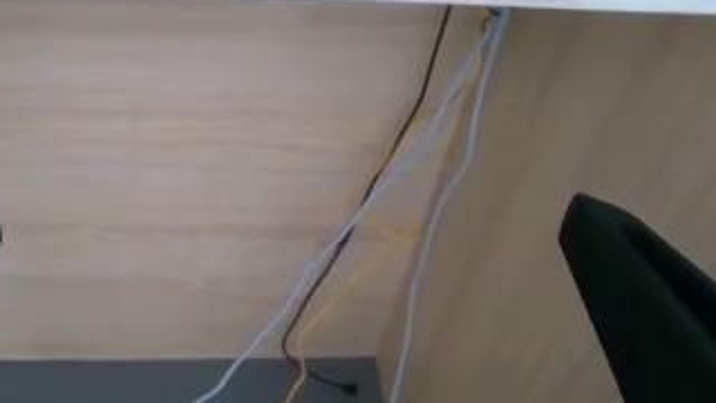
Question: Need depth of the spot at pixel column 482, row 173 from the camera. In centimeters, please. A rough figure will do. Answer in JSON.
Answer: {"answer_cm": 90}

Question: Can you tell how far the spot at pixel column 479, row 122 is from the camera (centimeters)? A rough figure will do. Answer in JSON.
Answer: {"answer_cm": 91}

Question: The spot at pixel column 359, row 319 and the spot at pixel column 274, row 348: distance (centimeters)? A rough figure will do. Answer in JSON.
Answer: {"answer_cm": 15}

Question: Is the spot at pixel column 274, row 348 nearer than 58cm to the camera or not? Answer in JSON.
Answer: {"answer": false}

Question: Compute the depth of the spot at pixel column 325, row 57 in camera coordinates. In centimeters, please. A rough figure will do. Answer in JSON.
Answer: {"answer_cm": 87}

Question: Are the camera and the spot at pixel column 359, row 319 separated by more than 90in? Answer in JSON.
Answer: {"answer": false}

